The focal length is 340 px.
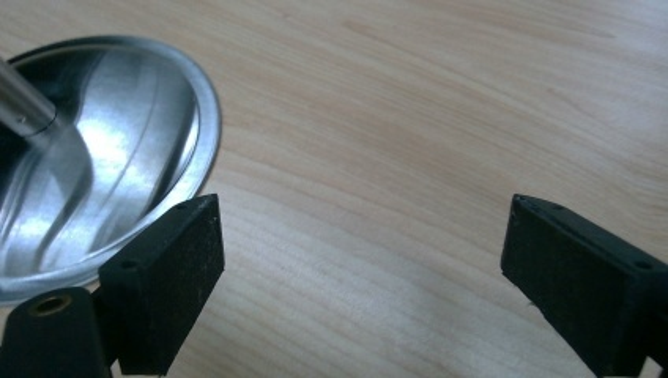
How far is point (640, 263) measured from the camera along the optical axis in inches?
2.44

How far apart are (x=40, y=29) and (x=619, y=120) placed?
12.71 inches

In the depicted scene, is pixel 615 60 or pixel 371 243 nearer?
pixel 371 243

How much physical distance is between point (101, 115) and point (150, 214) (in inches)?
2.53

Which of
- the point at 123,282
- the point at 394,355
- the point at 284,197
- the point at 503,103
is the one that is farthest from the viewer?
the point at 503,103

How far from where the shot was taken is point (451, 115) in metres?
0.168

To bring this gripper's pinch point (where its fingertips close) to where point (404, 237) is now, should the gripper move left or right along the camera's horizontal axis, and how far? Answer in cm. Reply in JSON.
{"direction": "right", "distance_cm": 2.0}

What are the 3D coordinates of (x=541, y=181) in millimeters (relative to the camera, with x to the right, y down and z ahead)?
(92, -3, 151)

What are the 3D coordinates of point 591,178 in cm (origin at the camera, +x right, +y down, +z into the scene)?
(11.5, -0.4, 15.1)

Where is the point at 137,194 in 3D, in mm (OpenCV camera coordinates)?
(-85, 3, 148)

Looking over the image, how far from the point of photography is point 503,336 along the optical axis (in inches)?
4.79

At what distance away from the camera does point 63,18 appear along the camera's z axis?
0.208m

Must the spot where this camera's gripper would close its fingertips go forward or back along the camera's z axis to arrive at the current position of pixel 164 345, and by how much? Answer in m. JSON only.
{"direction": "back", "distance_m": 0.044}

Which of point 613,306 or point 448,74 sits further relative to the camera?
point 448,74

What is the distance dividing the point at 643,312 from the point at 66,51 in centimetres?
25.4

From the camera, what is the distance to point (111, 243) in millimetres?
138

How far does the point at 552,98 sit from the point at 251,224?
0.160m

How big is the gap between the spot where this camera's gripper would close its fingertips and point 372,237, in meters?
0.031

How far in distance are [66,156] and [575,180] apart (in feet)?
0.751

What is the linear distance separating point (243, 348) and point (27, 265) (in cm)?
9.4

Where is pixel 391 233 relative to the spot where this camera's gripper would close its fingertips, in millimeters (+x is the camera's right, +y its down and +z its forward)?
(15, 12, 28)

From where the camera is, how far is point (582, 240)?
0.071 meters

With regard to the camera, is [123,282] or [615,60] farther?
[615,60]

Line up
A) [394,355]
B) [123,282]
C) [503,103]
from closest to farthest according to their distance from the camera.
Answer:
[123,282], [394,355], [503,103]

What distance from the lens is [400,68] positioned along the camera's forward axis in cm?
18.4

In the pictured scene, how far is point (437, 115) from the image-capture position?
16.8 cm

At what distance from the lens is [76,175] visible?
15.1 centimetres
